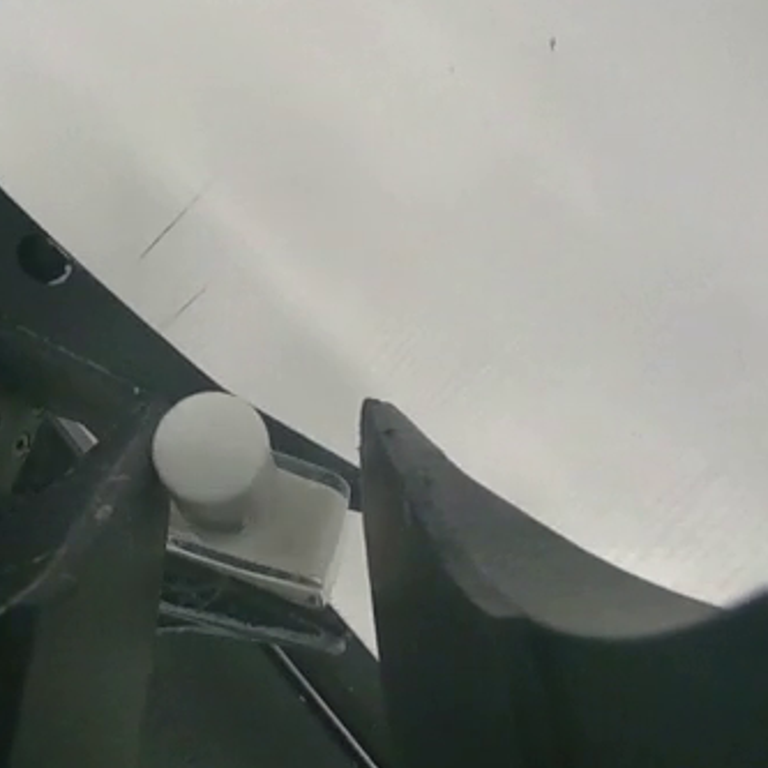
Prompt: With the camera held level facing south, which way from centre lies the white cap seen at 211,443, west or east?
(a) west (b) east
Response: b

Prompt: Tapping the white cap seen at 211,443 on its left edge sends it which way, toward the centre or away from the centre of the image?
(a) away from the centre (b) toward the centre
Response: b

